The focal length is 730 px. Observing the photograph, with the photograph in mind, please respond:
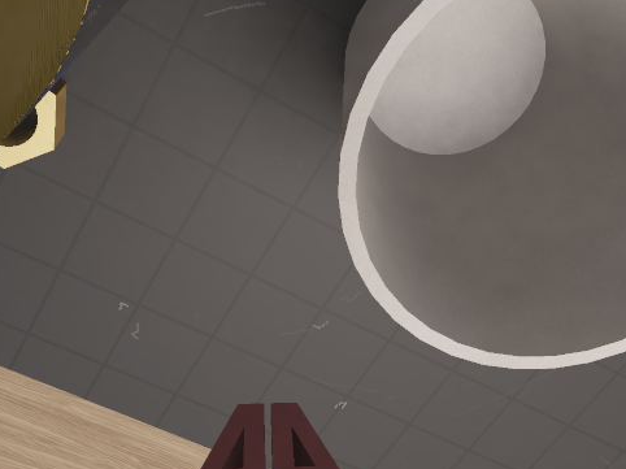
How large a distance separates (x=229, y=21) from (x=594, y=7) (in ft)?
0.30

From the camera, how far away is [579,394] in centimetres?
26.3

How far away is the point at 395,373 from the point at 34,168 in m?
0.13

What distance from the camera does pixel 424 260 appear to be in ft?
0.53

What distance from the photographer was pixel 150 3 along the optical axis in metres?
0.19

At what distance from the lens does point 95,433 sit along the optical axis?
1222 mm

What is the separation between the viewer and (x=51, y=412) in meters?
1.20

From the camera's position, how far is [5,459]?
122.9 centimetres

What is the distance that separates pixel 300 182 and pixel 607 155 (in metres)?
0.08

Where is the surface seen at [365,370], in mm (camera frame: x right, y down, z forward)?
(18, 46, 251)

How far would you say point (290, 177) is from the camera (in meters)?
0.22

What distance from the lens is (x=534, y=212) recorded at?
0.603 ft

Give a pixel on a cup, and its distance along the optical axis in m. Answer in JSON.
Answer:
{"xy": [530, 143], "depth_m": 0.202}

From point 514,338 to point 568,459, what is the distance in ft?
0.50

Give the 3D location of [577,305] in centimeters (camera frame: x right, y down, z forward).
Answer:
(5.5, 1.5, 15.6)
